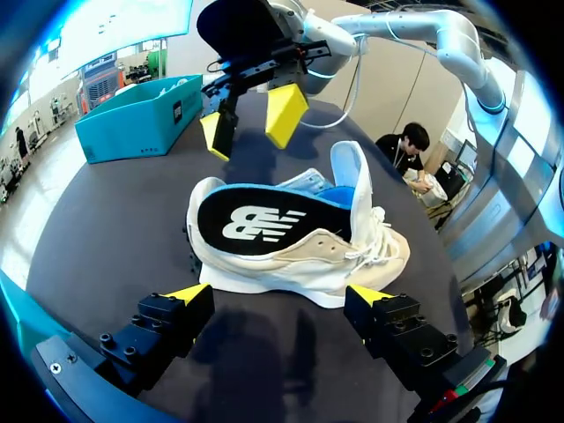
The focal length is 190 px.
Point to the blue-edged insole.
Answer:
[252, 224]

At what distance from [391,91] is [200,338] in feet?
8.503

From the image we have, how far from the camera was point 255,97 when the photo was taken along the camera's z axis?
733 millimetres

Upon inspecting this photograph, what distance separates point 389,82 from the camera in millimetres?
1493

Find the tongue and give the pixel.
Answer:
(351, 176)

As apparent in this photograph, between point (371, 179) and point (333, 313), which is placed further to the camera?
point (371, 179)

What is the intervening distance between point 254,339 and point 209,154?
363mm

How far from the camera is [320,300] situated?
0.197 meters

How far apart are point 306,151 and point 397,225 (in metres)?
0.277

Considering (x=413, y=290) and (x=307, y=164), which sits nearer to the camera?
(x=413, y=290)

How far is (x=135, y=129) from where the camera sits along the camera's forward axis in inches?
11.16

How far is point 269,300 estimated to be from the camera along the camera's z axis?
20.5cm

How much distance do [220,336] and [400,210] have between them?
1.370 ft

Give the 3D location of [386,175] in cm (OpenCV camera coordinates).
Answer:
(29.4, -11.0, 45.0)

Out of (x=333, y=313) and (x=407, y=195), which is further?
(x=407, y=195)

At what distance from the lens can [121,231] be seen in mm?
219

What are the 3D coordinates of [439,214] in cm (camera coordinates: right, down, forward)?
(204.9, -1.0, 175.8)

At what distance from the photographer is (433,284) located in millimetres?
245

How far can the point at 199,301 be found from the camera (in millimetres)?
86
